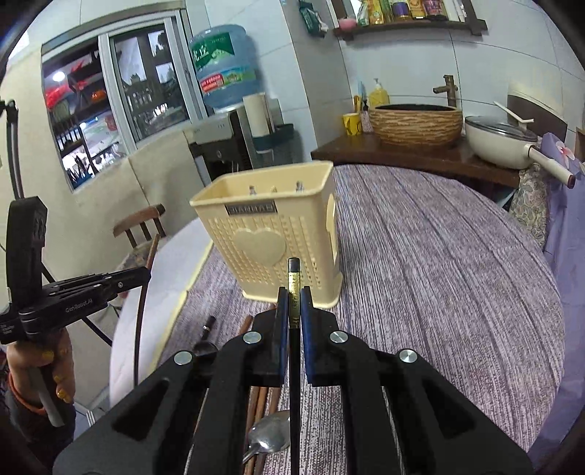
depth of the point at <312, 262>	22 cm.
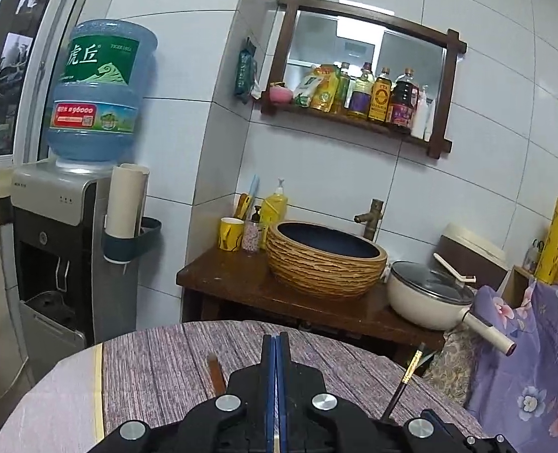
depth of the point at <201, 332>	56 cm.
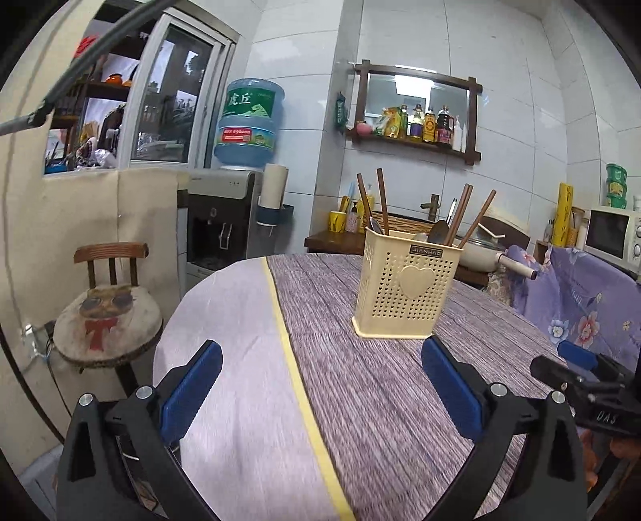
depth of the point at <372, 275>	32 cm.
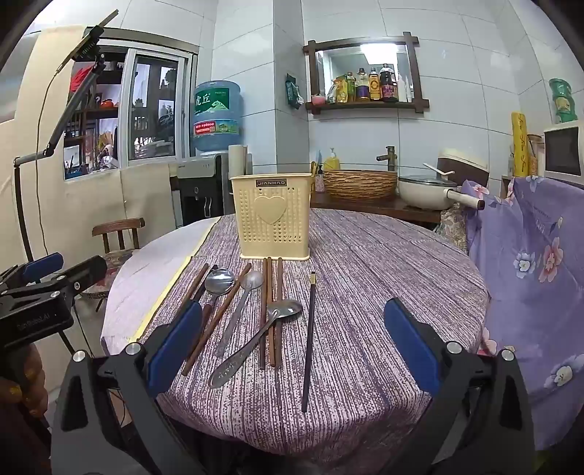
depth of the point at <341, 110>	123 cm.
